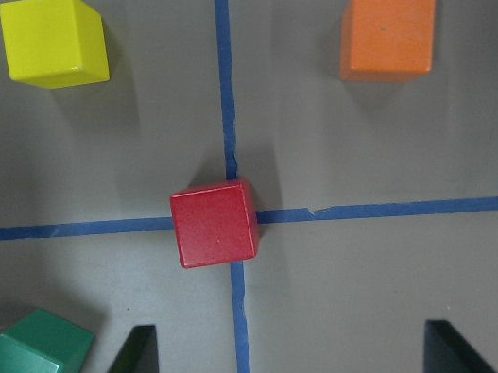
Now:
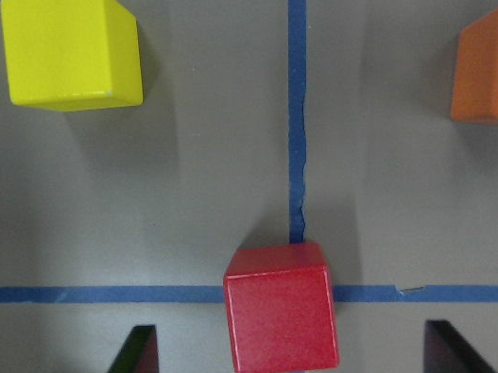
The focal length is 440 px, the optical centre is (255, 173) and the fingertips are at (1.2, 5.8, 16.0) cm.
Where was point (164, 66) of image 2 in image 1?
[124, 50]
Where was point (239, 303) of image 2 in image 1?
[181, 214]
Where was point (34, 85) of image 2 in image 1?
[26, 66]
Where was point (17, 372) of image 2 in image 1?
[24, 294]
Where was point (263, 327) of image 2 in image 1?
[199, 230]
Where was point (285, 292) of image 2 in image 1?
[214, 204]
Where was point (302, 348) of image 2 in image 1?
[229, 244]
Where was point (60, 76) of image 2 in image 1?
[45, 58]
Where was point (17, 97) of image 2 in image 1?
[15, 75]
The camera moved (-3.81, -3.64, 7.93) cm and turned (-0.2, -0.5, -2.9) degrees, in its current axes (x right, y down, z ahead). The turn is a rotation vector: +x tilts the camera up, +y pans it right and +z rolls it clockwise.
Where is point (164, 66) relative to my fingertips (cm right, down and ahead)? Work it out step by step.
Match in image 1: (124, 50)
Lens distortion: small
Without the rotation = (124, 50) rotated by (0.2, 0.5, 2.9) degrees = (134, 42)
Shift in x = 134 − 164 = -30 px
Pixels from centre = 134 − 255 = -121 px
Depth = (focal length × move right − pixels from centre × move ahead) ÷ shift = (440 × (-3.81) − (-121) × 7.93) ÷ (-30) = (-1676.4 − (-959.53)) ÷ (-30) = -716.87 ÷ (-30) = 23.9 cm
Right of the camera = (x − centre x) × depth ÷ focal length = (164 − 255) × 23.9 ÷ 440 = -4.9 cm
Down from the camera = (y − centre y) × depth ÷ focal length = (66 − 173) × 23.9 ÷ 440 = -5.8 cm
Offset = (right, down, depth) − fingertips = (-4.9, -5.8, 23.9) − (1.2, 5.8, 16.0) = (-6.1, -11.6, 7.9) cm
Is that point where the fingertips would close? no
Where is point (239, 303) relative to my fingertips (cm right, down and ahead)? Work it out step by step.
Match in image 1: (181, 214)
Lens distortion: small
Without the rotation = (181, 214) rotated by (0.2, 0.5, 2.9) degrees = (183, 209)
Shift in y = 209 − 303 = -94 px
Pixels from centre = 209 − 173 = 36 px
Depth = (focal length × move down − pixels from centre × move ahead) ÷ shift = (440 × (-3.64) − 36 × 7.93) ÷ (-94) = (-1601.6 − 285.48) ÷ (-94) = -1887.08 ÷ (-94) = 20.1 cm
Right of the camera = (x − centre x) × depth ÷ focal length = (239 − 255) × 20.1 ÷ 440 = -0.7 cm
Down from the camera = (y − centre y) × depth ÷ focal length = (303 − 173) × 20.1 ÷ 440 = 5.9 cm
Offset = (right, down, depth) − fingertips = (-0.7, 5.9, 20.1) − (1.2, 5.8, 16.0) = (-1.9, 0.1, 4.1) cm
Is that point where the fingertips would close? no
